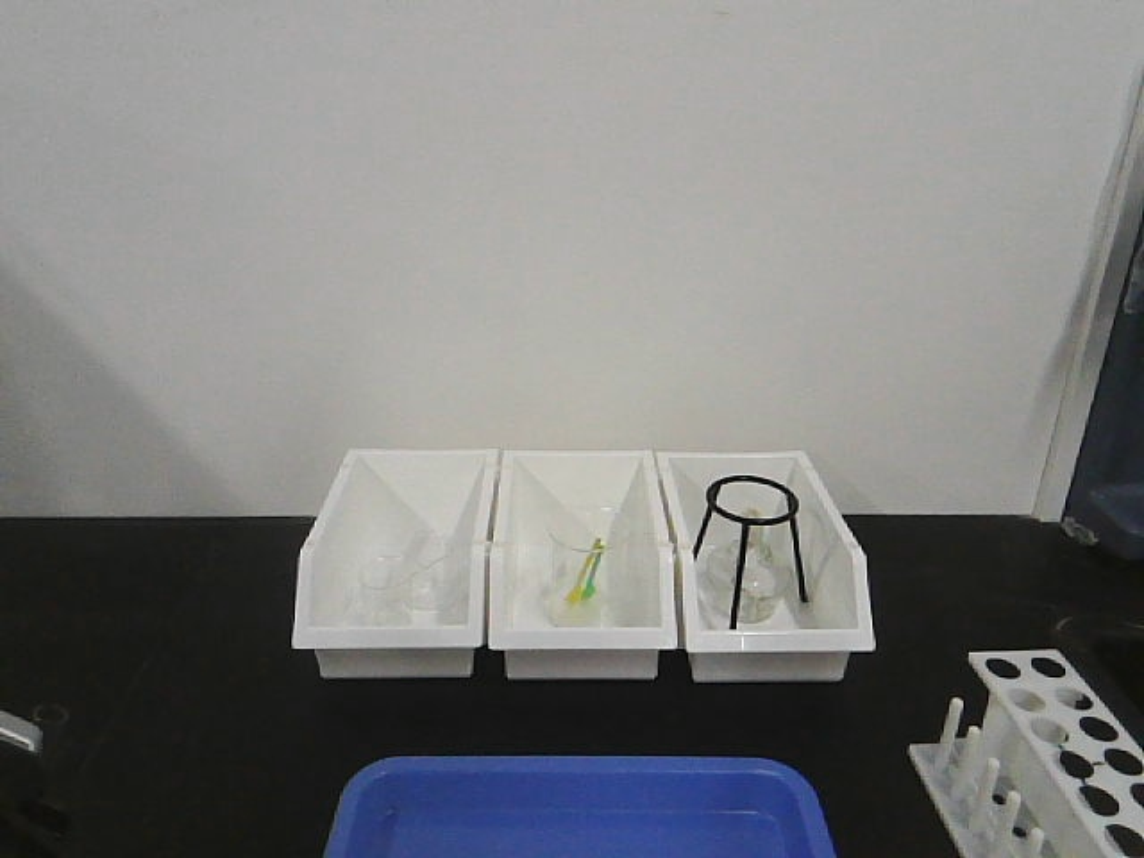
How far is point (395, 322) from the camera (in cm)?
90.6
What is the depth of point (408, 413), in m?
0.953
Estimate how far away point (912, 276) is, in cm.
89.9
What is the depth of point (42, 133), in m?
0.825
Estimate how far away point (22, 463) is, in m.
0.966
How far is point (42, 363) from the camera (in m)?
0.920
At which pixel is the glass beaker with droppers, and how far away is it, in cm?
(581, 547), 92.2 cm
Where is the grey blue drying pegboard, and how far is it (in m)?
(1107, 492), 0.950 m
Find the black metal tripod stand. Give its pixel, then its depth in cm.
(712, 497), 89.9 cm
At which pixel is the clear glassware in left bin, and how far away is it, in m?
(394, 587), 0.856 m
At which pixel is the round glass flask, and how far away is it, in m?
(760, 599), 0.838 m
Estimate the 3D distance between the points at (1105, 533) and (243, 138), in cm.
95.1
